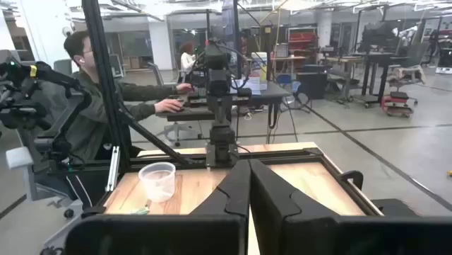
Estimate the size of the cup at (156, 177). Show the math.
Real span ≈ 11.5 cm
Edges: (156, 163), (156, 202)
Span in pixels = 202 − 163 = 39 px
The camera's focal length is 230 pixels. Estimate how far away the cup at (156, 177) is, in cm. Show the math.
Depth = focal length × real span / span in pixels = 230 × 11.5 / 39 = 67.8 cm
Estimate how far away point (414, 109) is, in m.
3.823
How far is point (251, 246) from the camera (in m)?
0.513
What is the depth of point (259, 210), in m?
0.083
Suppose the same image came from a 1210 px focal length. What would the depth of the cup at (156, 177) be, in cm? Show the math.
Depth = focal length × real span / span in pixels = 1210 × 11.5 / 39 = 356.8 cm
